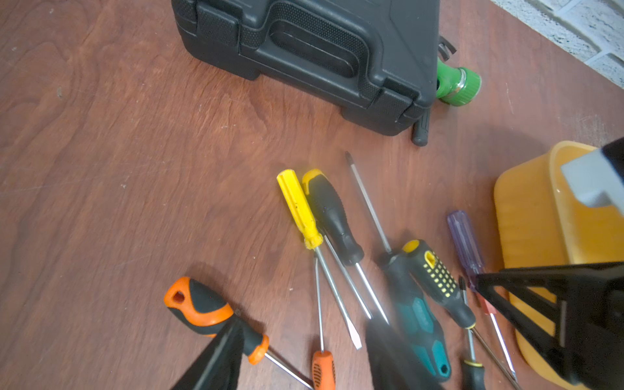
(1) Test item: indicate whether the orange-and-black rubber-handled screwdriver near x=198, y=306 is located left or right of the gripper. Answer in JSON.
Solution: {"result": "left"}
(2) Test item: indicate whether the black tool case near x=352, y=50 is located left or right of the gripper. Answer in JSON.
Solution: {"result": "right"}
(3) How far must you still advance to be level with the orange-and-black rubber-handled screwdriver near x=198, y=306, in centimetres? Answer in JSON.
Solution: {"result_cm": 3.9}
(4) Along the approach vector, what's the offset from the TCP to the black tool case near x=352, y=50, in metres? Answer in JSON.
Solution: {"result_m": 0.181}
